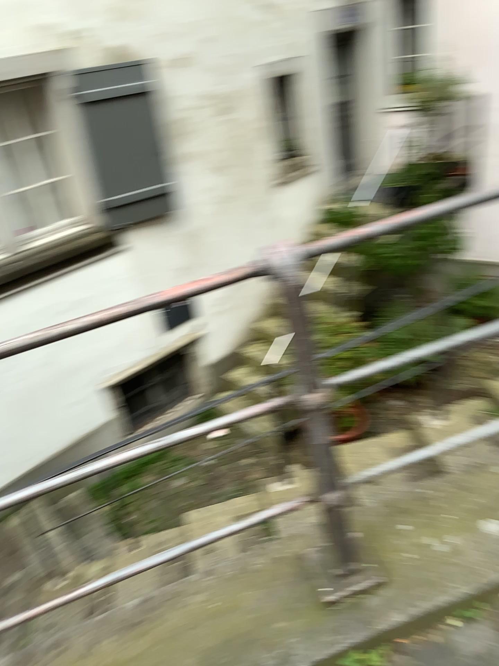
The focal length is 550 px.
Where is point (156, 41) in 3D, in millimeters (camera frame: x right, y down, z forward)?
(-758, -2319, 4418)

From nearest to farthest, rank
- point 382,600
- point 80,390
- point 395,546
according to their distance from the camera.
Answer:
point 382,600
point 395,546
point 80,390

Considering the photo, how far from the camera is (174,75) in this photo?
4590 millimetres

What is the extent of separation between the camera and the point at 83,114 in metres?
4.13

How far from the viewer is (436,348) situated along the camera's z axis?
4.05 ft

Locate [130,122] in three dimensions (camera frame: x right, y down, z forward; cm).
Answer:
(-95, -165, 435)

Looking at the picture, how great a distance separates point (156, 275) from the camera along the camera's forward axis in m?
4.91

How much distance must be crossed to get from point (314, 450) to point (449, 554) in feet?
1.86

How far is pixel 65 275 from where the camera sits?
433cm

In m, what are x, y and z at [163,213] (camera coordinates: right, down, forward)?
(-0.75, -1.02, 4.78)

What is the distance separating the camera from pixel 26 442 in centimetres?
446

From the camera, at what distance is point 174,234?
4.93 m

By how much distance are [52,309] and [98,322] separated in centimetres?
355

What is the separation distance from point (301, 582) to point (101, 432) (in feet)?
12.4

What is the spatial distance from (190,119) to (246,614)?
426 cm

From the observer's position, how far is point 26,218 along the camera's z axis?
4363 mm

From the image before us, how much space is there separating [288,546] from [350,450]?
2.09 m

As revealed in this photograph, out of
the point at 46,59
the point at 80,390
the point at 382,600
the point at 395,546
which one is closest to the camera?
the point at 382,600

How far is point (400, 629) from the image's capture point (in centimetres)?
139

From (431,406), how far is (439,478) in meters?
2.13

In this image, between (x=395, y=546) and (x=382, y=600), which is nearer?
(x=382, y=600)

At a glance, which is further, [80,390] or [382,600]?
[80,390]

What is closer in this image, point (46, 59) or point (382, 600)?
point (382, 600)
